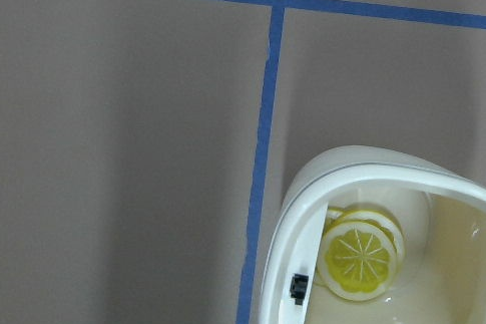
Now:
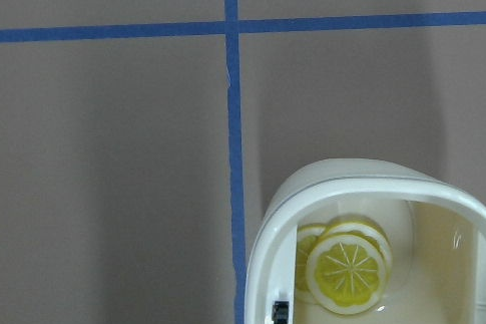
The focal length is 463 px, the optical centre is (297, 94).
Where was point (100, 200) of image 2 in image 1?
[126, 151]
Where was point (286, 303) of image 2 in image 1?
[305, 277]
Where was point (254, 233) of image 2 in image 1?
[273, 206]
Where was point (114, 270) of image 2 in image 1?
[130, 221]
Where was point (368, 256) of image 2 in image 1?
[381, 246]
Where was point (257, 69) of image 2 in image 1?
[297, 46]
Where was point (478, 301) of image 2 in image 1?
out of view
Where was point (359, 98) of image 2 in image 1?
[395, 90]
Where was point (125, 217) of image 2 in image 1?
[148, 171]
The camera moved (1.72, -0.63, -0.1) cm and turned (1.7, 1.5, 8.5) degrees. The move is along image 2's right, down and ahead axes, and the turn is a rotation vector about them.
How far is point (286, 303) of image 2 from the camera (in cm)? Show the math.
Match in image 1: (305, 277)
Lens distortion: small
Without the rotation = (305, 277) rotated by (-1.7, -1.5, -8.5) degrees = (321, 291)
Disparity in x = 321 - 286 = 35 px
Pixels from centre = 321 - 297 = 24 px
Depth = (focal length × move right - pixels from centre × move ahead) / disparity = (463 × 1.72 - 24 × (-0.1)) / 35 = (796.36 - (-2.4)) / 35 = 798.76 / 35 = 22.8 cm
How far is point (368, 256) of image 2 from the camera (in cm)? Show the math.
Match in image 1: (381, 246)
Lens distortion: small
Without the rotation = (381, 246) rotated by (-1.7, -1.5, -8.5) degrees = (392, 247)
Disparity in x = 392 - 368 = 24 px
Pixels from centre = 392 - 297 = 95 px
Depth = (focal length × move right - pixels from centre × move ahead) / disparity = (463 × 1.72 - 95 × (-0.1)) / 24 = (796.36 - (-9.5)) / 24 = 805.86 / 24 = 33.6 cm
